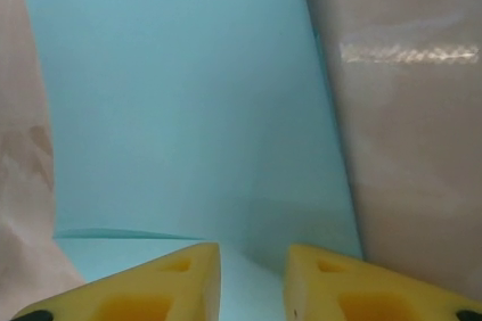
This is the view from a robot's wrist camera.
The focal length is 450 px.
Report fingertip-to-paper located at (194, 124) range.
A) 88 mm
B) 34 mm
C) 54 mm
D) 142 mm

B) 34 mm

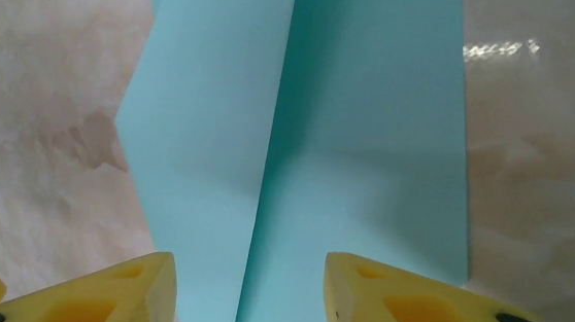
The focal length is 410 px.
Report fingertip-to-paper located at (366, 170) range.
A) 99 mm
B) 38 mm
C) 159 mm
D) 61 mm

B) 38 mm

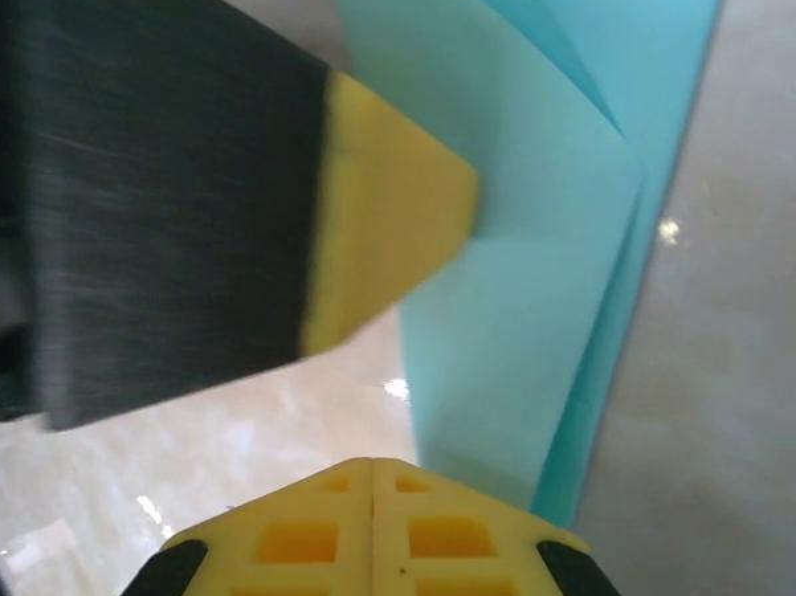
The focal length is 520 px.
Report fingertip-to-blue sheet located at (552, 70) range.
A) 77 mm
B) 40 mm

A) 77 mm

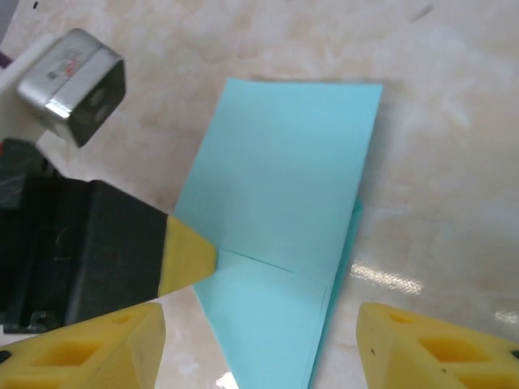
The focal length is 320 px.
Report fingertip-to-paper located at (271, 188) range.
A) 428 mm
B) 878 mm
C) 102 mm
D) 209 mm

C) 102 mm

